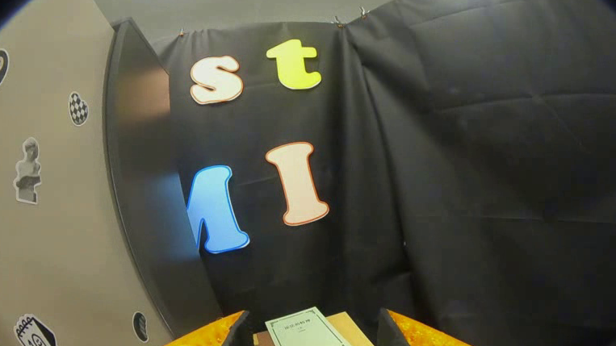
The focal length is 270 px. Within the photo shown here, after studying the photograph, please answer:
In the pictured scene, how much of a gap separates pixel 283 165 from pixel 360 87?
1.538ft

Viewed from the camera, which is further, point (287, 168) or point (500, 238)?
point (287, 168)

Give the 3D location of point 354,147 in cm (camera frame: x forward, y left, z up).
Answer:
(93.4, -16.7, 11.0)

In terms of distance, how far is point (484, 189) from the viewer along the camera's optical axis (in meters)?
0.614

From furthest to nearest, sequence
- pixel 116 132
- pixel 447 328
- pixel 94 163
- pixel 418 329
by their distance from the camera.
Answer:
pixel 447 328
pixel 116 132
pixel 94 163
pixel 418 329

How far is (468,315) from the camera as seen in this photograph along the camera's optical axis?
0.607 metres

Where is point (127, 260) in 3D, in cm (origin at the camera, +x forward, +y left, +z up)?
(26.7, 24.7, -12.2)

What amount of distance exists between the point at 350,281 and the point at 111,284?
85.4 cm

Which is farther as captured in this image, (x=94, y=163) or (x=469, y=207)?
(x=469, y=207)

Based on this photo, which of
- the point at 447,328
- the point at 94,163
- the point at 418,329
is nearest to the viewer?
the point at 418,329

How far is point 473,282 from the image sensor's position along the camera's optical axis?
61.8 centimetres

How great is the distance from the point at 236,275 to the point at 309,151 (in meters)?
0.560

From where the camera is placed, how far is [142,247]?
301mm

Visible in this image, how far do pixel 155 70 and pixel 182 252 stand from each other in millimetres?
468

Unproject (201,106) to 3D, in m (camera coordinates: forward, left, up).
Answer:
(0.823, 0.367, 0.275)

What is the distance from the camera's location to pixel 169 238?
16.76 inches

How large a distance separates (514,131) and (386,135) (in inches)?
18.05

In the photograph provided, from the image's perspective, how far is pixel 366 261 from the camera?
34.43 inches

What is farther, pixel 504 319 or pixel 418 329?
pixel 504 319

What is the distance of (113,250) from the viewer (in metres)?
0.242

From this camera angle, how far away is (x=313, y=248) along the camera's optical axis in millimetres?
892

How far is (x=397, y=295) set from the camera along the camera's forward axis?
0.841 metres

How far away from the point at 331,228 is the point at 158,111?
0.717 meters
